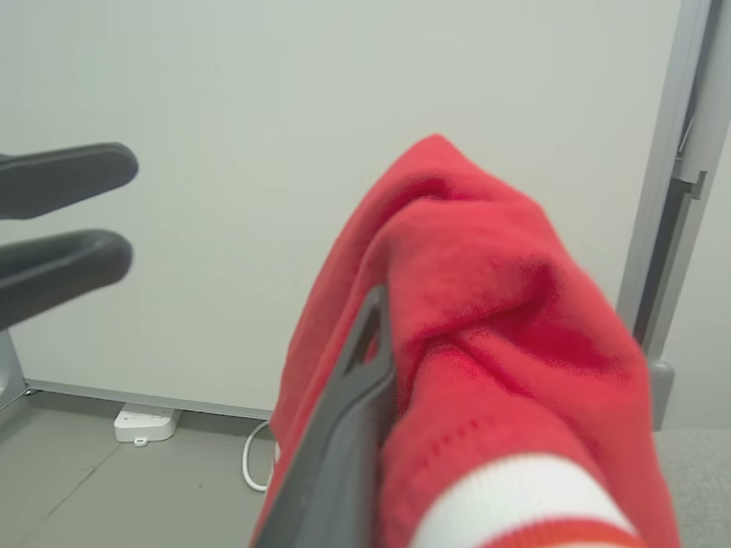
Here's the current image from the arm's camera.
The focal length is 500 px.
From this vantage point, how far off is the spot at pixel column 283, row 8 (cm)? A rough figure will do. Approximately 58 cm
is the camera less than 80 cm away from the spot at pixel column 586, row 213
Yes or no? Yes
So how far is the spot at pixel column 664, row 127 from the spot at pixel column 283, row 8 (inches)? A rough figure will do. Approximately 18 in
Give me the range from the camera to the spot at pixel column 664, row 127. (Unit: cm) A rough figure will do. Approximately 53 cm
